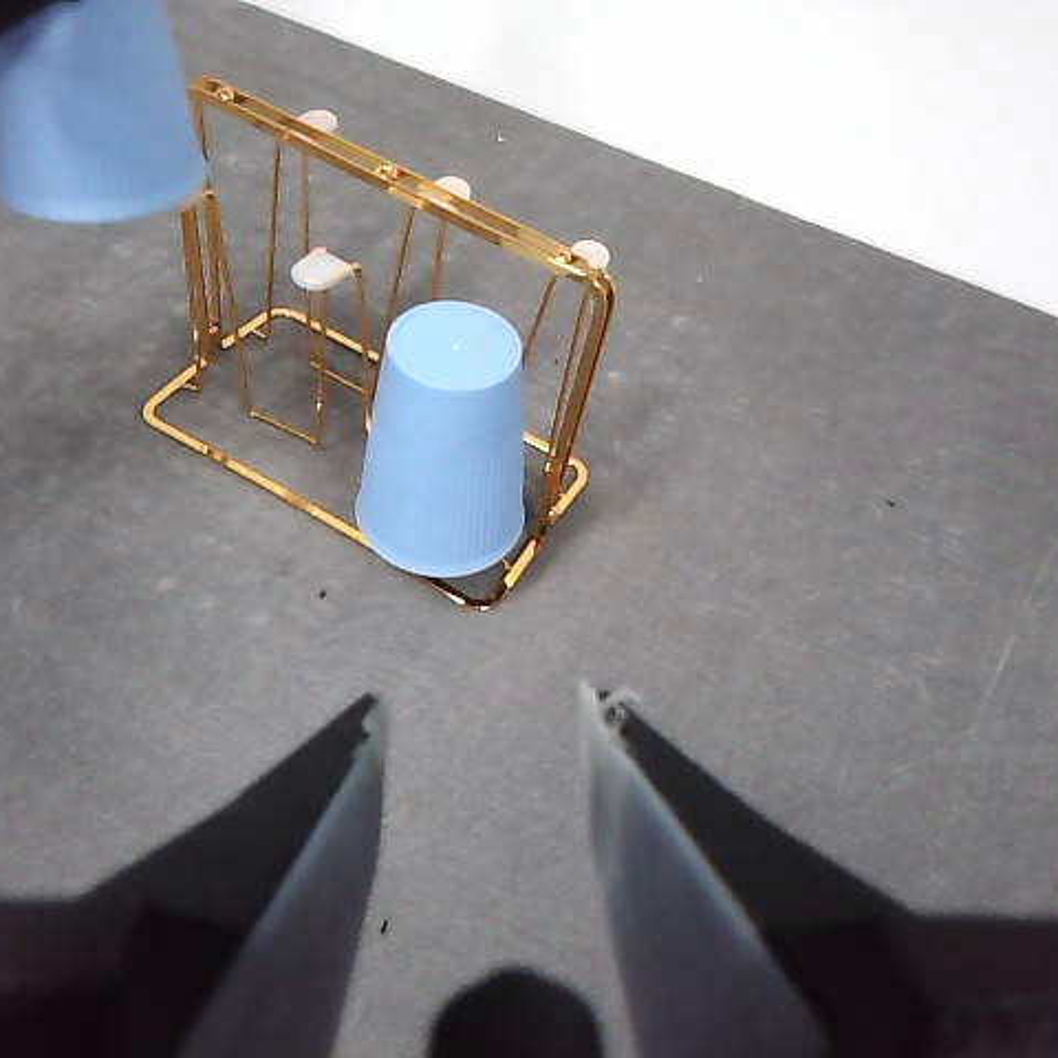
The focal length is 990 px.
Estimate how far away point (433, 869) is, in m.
0.413
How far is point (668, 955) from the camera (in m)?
0.097
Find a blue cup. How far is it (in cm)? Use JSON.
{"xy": [444, 468], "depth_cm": 41.1}
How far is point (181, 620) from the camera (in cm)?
46.9
